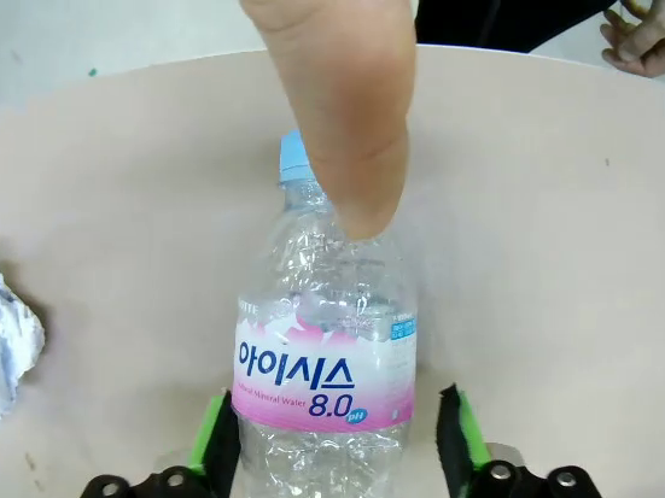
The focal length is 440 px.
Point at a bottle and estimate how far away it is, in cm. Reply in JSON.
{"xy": [325, 330], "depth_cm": 11.6}
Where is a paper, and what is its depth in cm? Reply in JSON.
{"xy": [6, 334], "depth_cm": 14.2}
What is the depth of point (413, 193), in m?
0.159
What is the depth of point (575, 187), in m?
0.158
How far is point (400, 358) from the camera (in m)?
0.122
